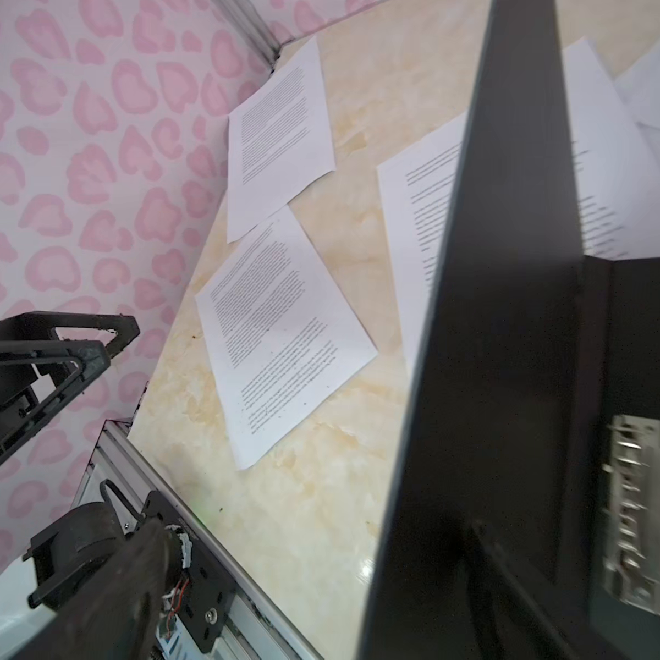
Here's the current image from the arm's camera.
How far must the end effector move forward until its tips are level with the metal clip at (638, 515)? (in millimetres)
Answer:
86 mm ahead.
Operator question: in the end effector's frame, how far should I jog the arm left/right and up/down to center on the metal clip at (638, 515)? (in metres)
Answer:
Move the gripper 0.195 m right and 0.101 m down.
